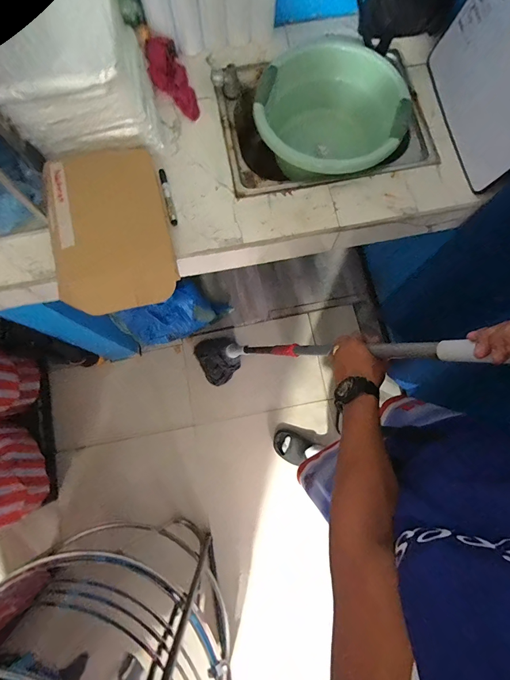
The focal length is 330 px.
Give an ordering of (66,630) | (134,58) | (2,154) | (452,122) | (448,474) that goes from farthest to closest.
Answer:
(66,630) > (452,122) > (134,58) > (2,154) > (448,474)

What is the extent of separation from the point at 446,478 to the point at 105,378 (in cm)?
138.7

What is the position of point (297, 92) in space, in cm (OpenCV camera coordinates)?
(10.8, -63.2, 85.0)

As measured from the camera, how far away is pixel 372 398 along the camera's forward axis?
52.8 cm

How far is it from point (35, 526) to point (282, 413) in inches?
43.97

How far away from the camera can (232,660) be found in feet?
4.12

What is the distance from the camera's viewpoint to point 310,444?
1.38 m

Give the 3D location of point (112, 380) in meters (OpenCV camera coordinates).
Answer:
(-0.626, 0.178, 1.463)

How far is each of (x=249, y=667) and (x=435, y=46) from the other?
6.677 ft

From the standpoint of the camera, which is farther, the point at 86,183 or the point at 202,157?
the point at 202,157

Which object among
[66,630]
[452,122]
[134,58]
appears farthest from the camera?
[66,630]

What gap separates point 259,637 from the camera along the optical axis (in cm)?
128.6

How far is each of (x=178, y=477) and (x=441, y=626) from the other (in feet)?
4.51

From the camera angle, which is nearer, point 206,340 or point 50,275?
point 50,275

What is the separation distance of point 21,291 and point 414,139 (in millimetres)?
967

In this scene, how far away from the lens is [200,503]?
142.0cm

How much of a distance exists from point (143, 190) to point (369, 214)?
496mm

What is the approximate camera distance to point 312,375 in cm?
141.6

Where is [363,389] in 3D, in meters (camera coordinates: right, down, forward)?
(0.174, 0.079, 0.535)

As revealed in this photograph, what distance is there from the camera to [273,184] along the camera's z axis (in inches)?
30.30

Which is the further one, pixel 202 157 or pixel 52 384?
pixel 52 384

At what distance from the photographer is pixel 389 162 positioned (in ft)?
2.60

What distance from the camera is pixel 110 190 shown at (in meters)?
0.65
